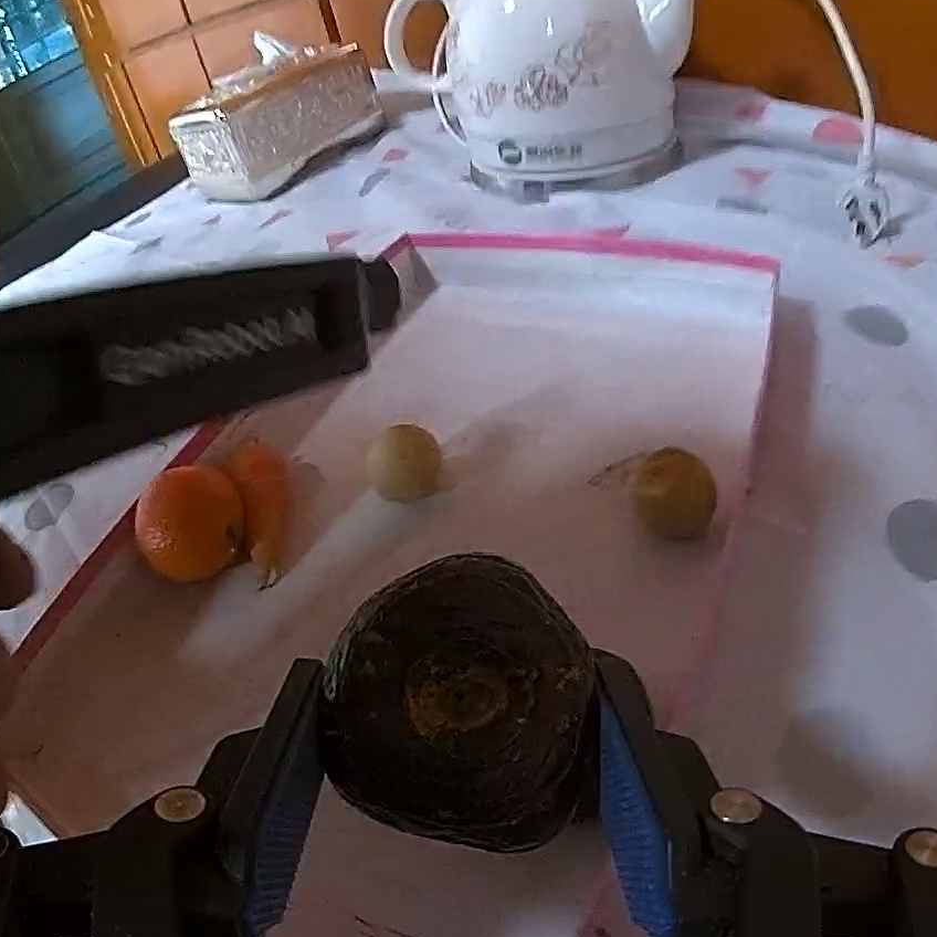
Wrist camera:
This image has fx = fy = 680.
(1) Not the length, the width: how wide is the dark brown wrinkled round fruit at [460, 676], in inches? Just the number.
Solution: 1.7
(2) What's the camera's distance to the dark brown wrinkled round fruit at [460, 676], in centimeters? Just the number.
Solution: 10.3
